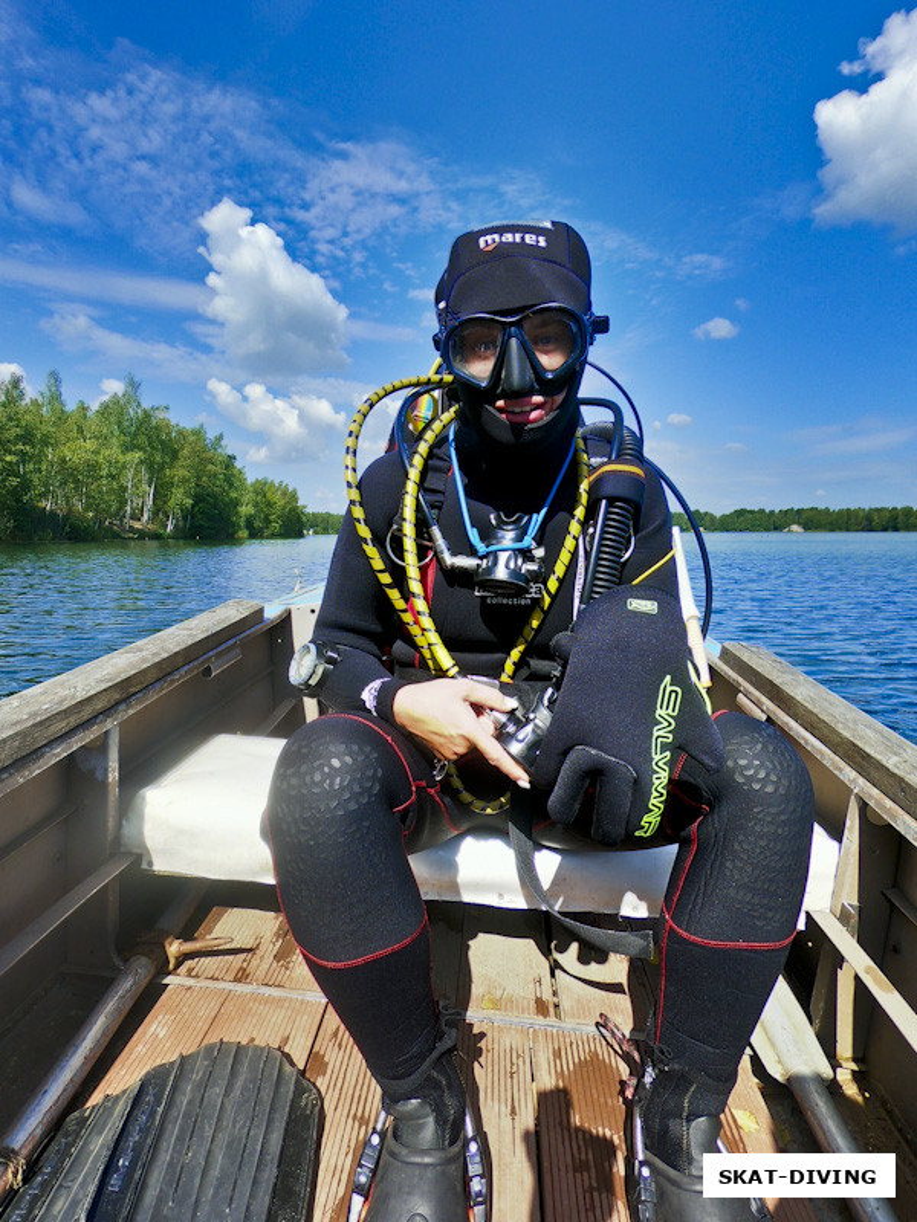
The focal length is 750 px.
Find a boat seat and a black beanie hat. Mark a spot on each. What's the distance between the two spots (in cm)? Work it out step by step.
Boat seat: pixel (451, 869), depth ≈ 93.0 cm
Black beanie hat: pixel (514, 271), depth ≈ 84.1 cm
Gap across the image ≈ 70.6 cm
Depth gap = 93.0 - 84.1 = 8.9 cm
Total distance = sqrt(gap across the image^2 + depth gap^2) = sqrt(70.6^2 + 8.9^2) = 71.2 cm
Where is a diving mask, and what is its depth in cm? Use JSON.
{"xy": [517, 345], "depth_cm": 83.0}
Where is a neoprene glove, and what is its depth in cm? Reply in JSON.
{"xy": [624, 714], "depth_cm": 66.5}
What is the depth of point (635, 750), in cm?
66.0
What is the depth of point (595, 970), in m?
1.041
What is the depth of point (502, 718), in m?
0.747
